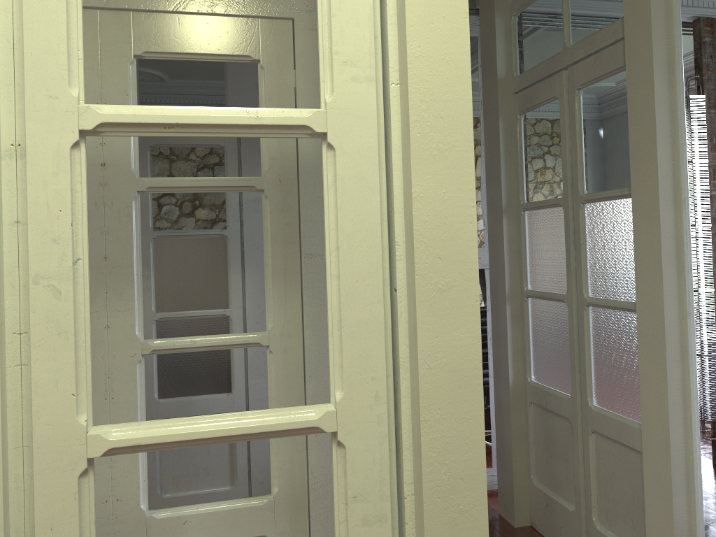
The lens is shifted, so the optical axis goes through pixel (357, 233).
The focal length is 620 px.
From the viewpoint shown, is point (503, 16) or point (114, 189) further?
point (503, 16)

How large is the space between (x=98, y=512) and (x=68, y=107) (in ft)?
4.01

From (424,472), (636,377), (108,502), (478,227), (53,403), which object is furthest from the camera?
(478,227)

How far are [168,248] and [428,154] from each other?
8.11 feet

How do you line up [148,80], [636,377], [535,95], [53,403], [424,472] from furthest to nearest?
[148,80]
[535,95]
[636,377]
[424,472]
[53,403]

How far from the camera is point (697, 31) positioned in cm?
386

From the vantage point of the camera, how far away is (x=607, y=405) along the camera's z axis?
8.18 feet

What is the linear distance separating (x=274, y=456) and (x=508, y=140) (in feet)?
6.70

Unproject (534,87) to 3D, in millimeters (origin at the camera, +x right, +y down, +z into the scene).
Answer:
(840, -698, 2945)

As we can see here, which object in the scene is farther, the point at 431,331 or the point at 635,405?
the point at 635,405

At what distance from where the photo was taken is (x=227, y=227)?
319 cm

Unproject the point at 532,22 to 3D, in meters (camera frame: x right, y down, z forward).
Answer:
(0.84, -1.01, 2.97)

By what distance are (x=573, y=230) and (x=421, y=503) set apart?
203 centimetres

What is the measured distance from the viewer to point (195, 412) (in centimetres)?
313

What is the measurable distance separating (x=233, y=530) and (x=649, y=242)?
62.7 inches

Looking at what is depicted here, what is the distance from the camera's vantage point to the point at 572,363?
8.88ft

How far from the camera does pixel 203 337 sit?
1.70 m

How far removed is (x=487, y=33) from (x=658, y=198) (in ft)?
5.05

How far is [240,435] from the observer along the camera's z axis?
2.86ft

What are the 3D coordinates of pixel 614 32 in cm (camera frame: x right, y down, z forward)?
(98, -77, 237)

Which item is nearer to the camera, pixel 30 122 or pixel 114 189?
pixel 30 122

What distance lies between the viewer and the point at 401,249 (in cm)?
93

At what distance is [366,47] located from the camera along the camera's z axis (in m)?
0.93
